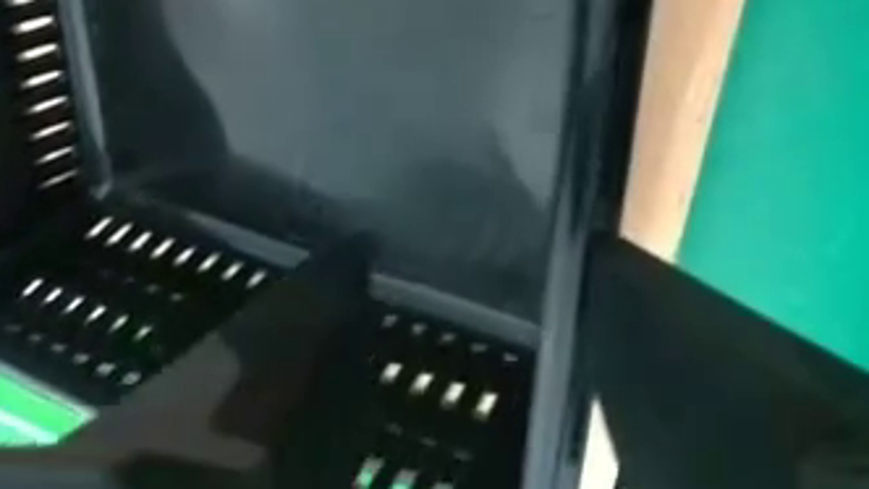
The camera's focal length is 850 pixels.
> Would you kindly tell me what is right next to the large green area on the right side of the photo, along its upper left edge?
A pale tan strip is right next to the green area.
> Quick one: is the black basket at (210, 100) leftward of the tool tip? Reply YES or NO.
YES
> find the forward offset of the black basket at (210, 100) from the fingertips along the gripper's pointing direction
Estimated 4.3 inches.
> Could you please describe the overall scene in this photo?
The photo is a slightly blurry close-up looking into a black plastic basket with rows of small slots in its base and side. Dark gripper fingers reach in from the lower part of the view. Bright green areas can be seen at the right and in the lower left corner, with a pale tan strip beside the green on the right.
